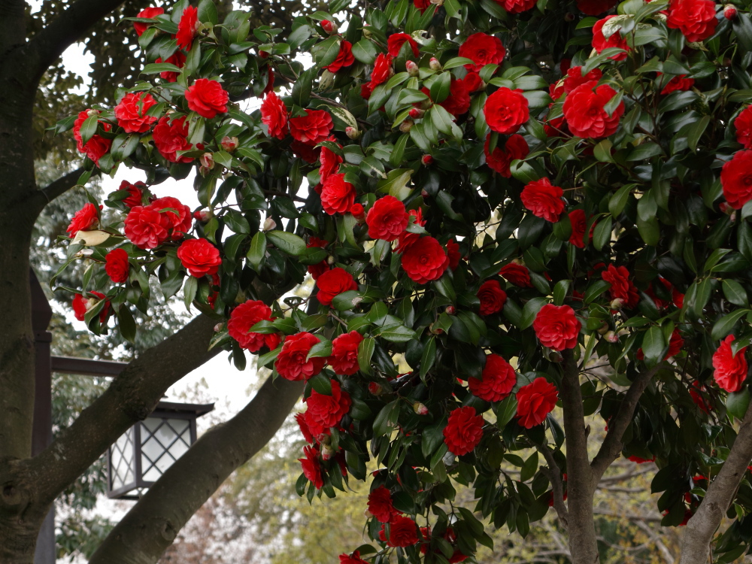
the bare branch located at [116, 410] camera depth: 2.88 meters.
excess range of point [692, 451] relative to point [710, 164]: 0.64 meters.
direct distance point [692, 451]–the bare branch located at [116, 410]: 1.51 meters.
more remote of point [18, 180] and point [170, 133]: Point [18, 180].
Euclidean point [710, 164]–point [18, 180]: 1.92 meters.
